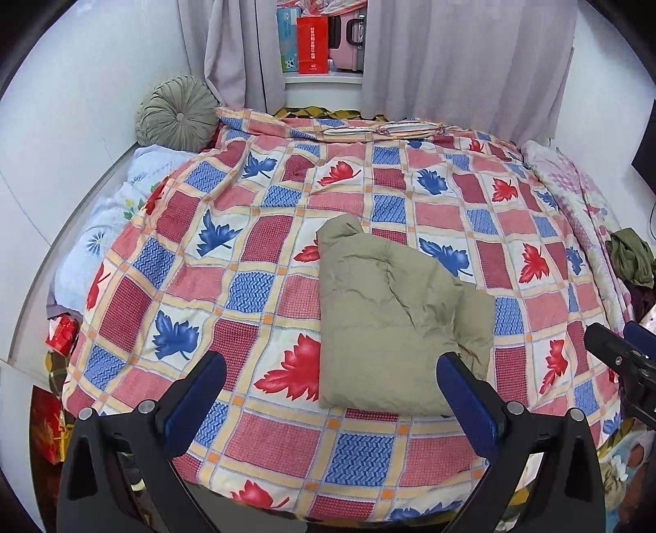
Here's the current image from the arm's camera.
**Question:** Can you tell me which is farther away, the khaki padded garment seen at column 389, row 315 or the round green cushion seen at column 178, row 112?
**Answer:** the round green cushion

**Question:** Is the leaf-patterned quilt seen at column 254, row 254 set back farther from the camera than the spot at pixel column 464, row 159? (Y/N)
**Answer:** N

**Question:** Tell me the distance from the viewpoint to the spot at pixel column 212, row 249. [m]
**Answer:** 0.575 metres

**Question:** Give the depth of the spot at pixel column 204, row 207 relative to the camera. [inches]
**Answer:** 23.3 inches

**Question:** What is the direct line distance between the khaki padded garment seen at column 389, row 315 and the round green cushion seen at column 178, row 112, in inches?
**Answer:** 40.2 inches

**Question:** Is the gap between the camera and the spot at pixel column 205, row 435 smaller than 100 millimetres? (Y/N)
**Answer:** N

